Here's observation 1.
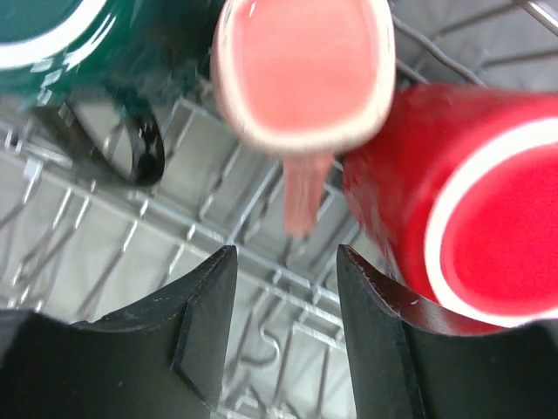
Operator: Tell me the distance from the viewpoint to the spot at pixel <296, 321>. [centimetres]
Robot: 21.8
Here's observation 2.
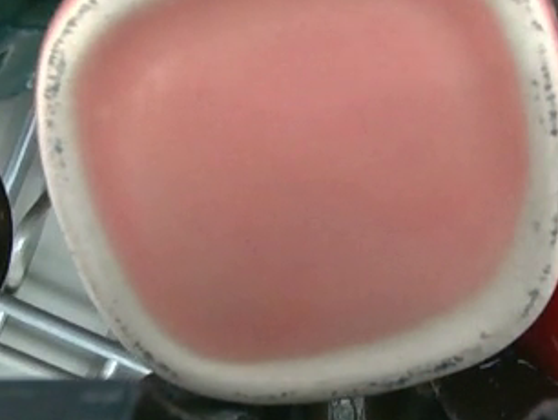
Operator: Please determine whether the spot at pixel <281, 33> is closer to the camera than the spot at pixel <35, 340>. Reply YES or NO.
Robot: YES
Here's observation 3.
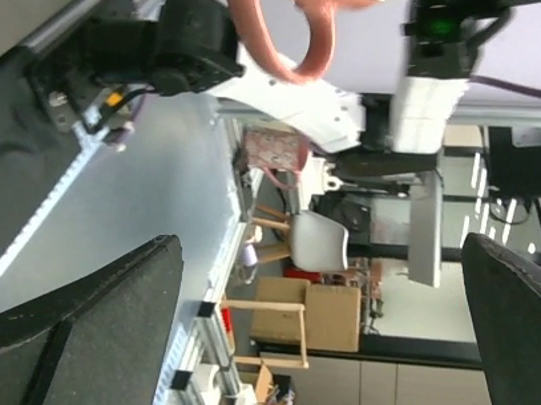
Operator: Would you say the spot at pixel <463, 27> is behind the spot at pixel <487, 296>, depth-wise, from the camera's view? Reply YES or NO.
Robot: YES
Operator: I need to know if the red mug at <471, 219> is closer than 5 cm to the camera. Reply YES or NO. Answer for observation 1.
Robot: NO
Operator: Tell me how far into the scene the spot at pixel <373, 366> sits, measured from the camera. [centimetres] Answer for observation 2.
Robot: 7.8
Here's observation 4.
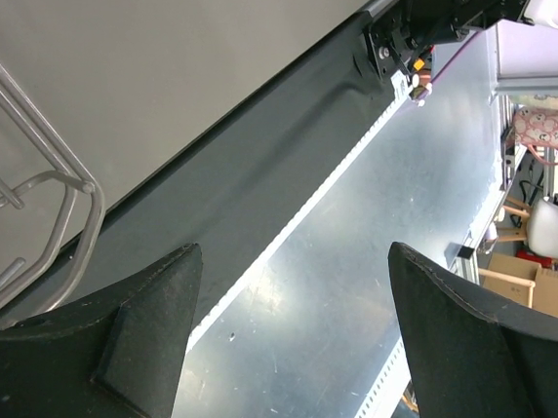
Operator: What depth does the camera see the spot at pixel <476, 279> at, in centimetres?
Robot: 78.2
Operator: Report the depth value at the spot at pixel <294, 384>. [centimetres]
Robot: 43.1
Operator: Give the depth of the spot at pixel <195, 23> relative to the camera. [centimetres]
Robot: 27.0
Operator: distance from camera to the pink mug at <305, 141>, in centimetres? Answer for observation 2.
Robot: 7.0
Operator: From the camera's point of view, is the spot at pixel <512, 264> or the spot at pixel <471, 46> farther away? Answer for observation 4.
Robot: spot at pixel <512, 264>
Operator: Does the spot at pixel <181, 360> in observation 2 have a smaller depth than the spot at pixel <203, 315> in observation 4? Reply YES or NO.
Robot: YES
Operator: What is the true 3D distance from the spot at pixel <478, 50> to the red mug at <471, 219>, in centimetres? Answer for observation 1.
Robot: 11.8
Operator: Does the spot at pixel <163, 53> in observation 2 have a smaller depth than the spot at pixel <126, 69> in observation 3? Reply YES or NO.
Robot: YES
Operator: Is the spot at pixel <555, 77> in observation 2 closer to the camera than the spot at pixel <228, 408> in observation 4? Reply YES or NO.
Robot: YES
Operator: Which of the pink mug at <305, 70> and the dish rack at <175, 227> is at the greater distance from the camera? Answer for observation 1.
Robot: dish rack
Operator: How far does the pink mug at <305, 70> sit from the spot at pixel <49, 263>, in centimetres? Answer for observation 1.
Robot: 19.6
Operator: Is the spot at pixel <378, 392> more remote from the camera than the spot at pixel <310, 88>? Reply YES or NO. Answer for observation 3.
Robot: YES
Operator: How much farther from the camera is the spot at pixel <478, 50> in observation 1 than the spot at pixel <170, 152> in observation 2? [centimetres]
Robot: 9.7
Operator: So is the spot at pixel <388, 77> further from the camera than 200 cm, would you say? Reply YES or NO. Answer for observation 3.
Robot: NO
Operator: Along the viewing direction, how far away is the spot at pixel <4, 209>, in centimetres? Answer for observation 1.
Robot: 18.7
